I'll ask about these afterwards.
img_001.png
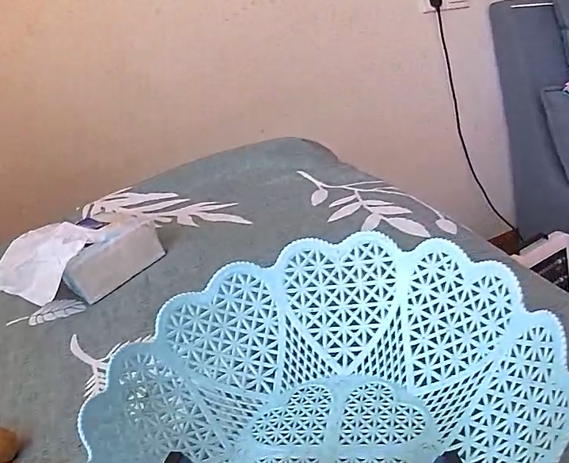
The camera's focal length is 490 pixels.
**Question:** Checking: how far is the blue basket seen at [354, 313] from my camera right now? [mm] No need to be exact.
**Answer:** Around 271 mm.

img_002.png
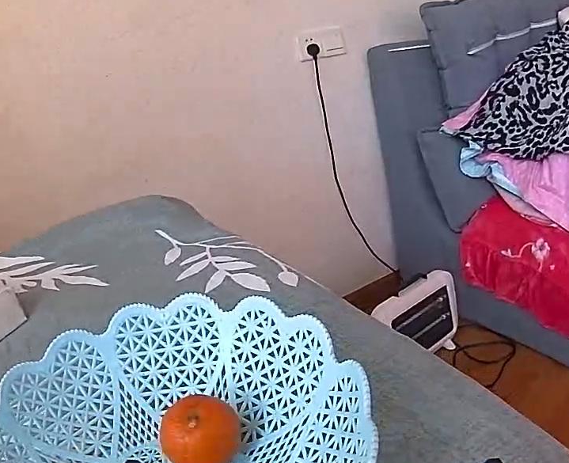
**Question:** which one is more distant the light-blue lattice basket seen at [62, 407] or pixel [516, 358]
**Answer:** Pixel [516, 358].

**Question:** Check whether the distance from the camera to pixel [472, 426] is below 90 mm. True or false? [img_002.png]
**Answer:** False.

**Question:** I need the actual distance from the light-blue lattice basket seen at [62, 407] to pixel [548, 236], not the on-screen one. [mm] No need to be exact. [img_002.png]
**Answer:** Around 1253 mm.

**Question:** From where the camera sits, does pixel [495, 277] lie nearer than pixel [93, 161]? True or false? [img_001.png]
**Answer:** True.

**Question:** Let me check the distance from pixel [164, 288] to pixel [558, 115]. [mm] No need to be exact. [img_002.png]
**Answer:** Around 1202 mm.

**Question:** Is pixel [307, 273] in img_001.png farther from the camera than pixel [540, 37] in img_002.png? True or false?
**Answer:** False.

